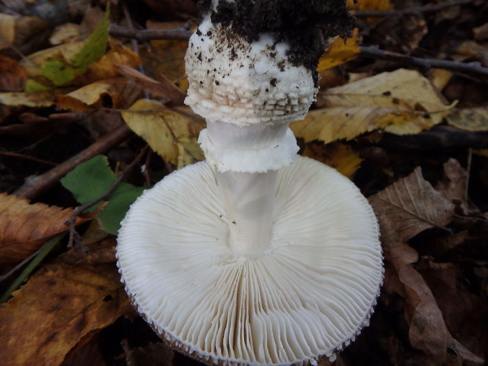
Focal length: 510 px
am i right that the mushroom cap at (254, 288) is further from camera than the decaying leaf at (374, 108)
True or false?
false
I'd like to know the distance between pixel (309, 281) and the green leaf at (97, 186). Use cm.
9.3cm
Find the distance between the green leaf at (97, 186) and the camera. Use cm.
20.1cm
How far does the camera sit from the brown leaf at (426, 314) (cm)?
17.5cm
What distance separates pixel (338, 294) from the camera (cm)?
15.8cm
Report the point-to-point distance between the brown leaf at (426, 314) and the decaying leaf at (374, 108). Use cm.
9.6cm
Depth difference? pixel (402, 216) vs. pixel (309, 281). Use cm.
3.9cm
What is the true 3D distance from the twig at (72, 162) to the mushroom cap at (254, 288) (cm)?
10.0cm
